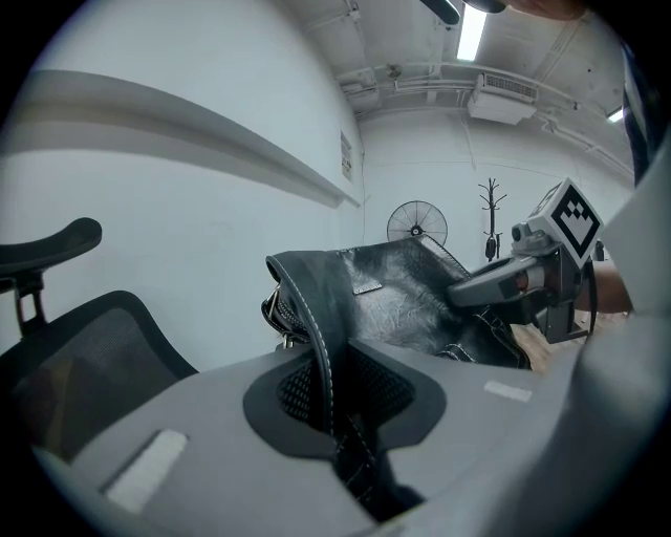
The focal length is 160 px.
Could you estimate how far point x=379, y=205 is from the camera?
2.29 metres
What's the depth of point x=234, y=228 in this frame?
0.66 metres
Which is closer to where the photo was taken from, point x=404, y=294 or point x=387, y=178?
point x=404, y=294
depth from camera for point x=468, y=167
1.76 metres
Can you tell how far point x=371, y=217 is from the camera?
2.34 metres
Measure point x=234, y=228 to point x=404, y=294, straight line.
0.79 metres
